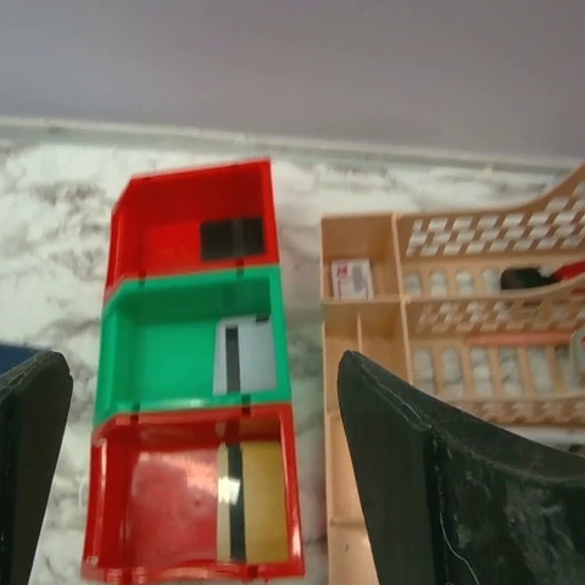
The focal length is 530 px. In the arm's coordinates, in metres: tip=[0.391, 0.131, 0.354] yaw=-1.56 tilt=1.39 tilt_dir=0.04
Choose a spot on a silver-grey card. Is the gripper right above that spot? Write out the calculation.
Silver-grey card: at (244, 356)
Where the gripper would land: (279, 502)
Error right in the picture ≈ -0.030 m
Error up in the picture ≈ 0.140 m
Picture right, in the arm's axes = (cos(yaw), sin(yaw)) = (cos(-1.56), sin(-1.56)) = (0.011, -1.000)
Picture up, in the arm's axes = (-sin(yaw), cos(yaw)) = (1.000, 0.011)
Move = error right · picture right + error up · picture up = -0.030 · (0.011, -1.000) + 0.140 · (1.000, 0.011) = (0.140, 0.032) m
Goal = tip + move = (0.391, 0.131) + (0.140, 0.032) = (0.531, 0.163) m
Distance to move = √(0.140² + 0.032²) = 0.144 m
Lined up (within 0.02 m)? 0.144 ≥ 0.02, so no
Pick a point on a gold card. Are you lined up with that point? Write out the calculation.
Gold card: at (261, 500)
Where the gripper would land: (279, 502)
Error right in the picture ≈ -0.019 m
Error up in the picture ≈ 0.010 m
Picture right, in the arm's axes = (cos(yaw), sin(yaw)) = (cos(-1.56), sin(-1.56)) = (0.011, -1.000)
Picture up, in the arm's axes = (-sin(yaw), cos(yaw)) = (1.000, 0.011)
Move = error right · picture right + error up · picture up = -0.019 · (0.011, -1.000) + 0.010 · (1.000, 0.011) = (0.010, 0.019) m
Goal = tip + move = (0.391, 0.131) + (0.010, 0.019) = (0.401, 0.150) m
Distance to move = √(0.010² + 0.019²) = 0.021 m
Lined up (within 0.02 m)? 0.021 ≥ 0.02, so no
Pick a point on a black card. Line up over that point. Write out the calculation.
Black card: at (234, 239)
Where the gripper would land: (279, 502)
Error right in the picture ≈ -0.037 m
Error up in the picture ≈ 0.274 m
Picture right, in the arm's axes = (cos(yaw), sin(yaw)) = (cos(-1.56), sin(-1.56)) = (0.011, -1.000)
Picture up, in the arm's axes = (-sin(yaw), cos(yaw)) = (1.000, 0.011)
Move = error right · picture right + error up · picture up = -0.037 · (0.011, -1.000) + 0.274 · (1.000, 0.011) = (0.274, 0.040) m
Goal = tip + move = (0.391, 0.131) + (0.274, 0.040) = (0.665, 0.171) m
Distance to move = √(0.274² + 0.040²) = 0.277 m
Already lined up (within 0.02 m)? 0.277 ≥ 0.02, so no
